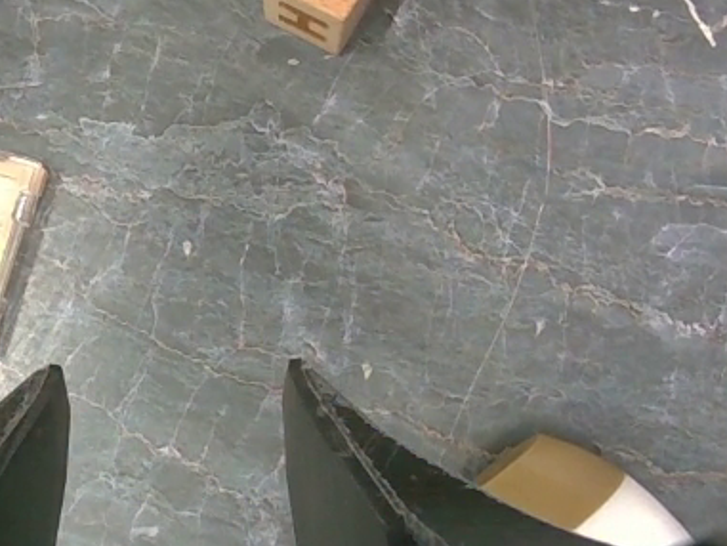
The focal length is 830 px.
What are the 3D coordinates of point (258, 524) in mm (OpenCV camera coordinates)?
(-35, 83, 269)

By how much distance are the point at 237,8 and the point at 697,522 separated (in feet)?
0.74

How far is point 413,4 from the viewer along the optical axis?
296mm

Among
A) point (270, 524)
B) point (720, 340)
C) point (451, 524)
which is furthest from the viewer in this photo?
point (720, 340)

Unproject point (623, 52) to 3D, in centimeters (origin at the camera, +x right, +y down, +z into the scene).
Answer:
(8.4, -7.3, 30.1)

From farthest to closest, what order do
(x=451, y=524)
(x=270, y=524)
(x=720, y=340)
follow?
(x=720, y=340)
(x=270, y=524)
(x=451, y=524)

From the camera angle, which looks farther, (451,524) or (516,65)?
(516,65)

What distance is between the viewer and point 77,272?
273 mm

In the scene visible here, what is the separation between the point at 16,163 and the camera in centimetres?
27.0

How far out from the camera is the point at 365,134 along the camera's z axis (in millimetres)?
289

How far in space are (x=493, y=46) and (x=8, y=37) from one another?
171 mm

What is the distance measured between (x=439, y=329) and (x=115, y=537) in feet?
0.42

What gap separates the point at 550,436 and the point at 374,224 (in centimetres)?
8.6

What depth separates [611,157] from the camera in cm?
29.6

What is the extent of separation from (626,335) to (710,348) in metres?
0.03

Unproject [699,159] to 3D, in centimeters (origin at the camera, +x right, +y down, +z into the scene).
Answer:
(10.6, -3.7, 29.8)

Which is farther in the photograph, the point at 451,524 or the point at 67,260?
the point at 67,260

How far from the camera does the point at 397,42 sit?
29.4 cm

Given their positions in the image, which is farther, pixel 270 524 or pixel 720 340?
pixel 720 340

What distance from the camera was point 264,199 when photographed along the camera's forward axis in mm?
283

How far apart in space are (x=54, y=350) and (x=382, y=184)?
12.6cm

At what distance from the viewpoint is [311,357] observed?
10.93 inches

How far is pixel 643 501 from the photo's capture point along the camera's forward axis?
262mm
